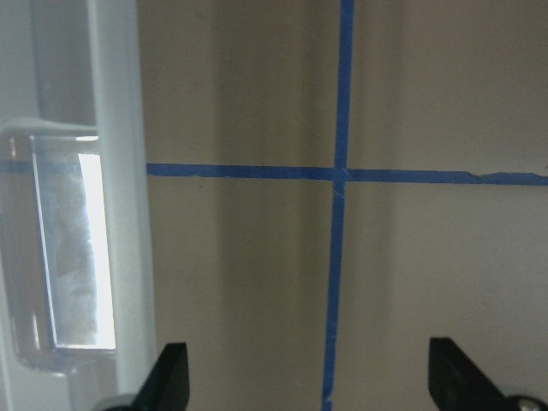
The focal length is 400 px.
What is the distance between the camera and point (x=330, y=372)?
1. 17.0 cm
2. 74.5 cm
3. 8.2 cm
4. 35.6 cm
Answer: 4
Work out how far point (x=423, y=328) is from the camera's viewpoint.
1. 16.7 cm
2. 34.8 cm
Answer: 2
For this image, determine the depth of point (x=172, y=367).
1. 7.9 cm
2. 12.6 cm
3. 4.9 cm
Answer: 2
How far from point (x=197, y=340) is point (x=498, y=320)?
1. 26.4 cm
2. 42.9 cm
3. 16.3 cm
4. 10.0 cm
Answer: 1
